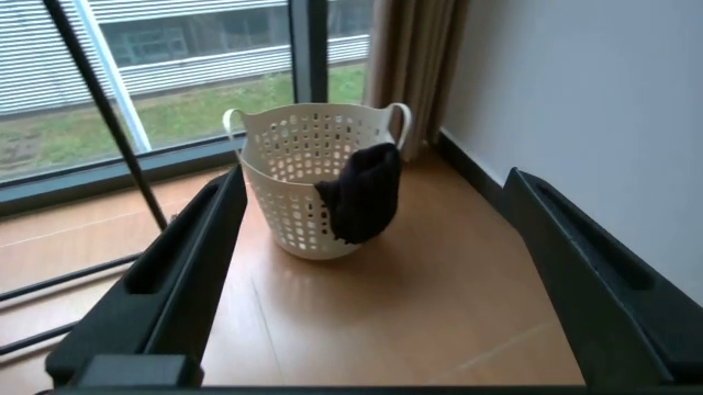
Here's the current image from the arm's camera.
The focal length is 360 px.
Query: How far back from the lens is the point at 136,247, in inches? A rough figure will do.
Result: I'd say 42in.
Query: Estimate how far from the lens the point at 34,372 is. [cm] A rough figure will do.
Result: I'd estimate 80cm.
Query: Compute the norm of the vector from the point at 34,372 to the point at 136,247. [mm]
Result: Roughly 376mm.
